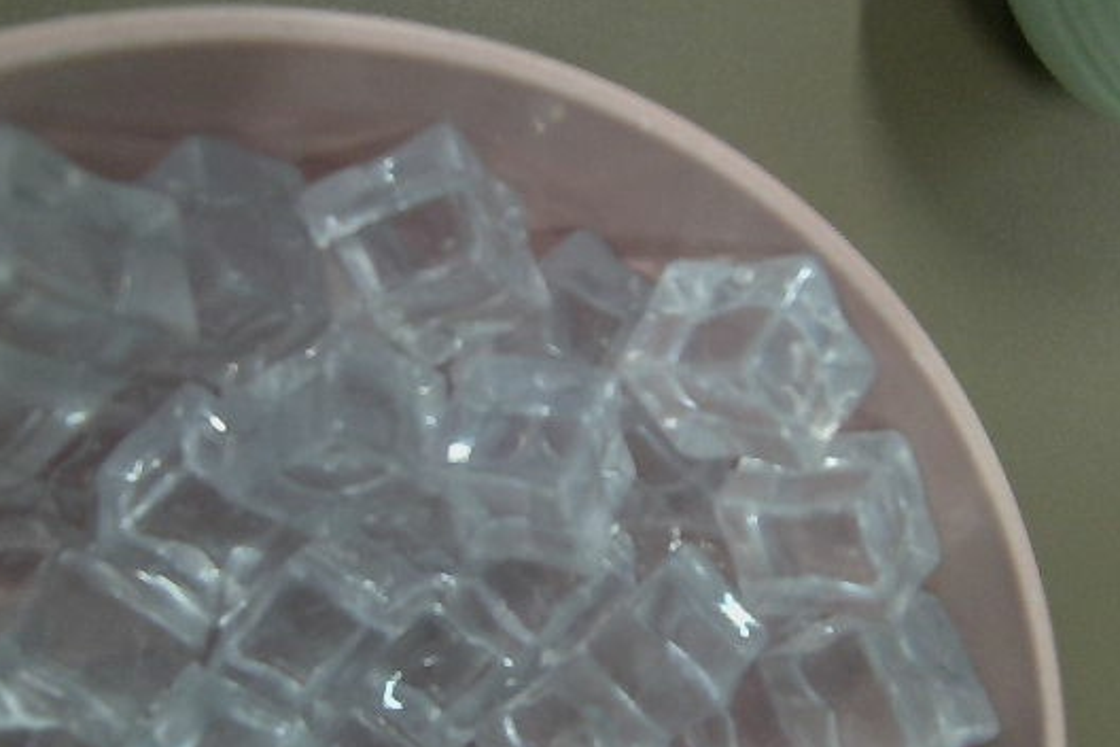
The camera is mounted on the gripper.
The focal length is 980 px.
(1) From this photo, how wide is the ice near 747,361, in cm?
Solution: ~3.3 cm
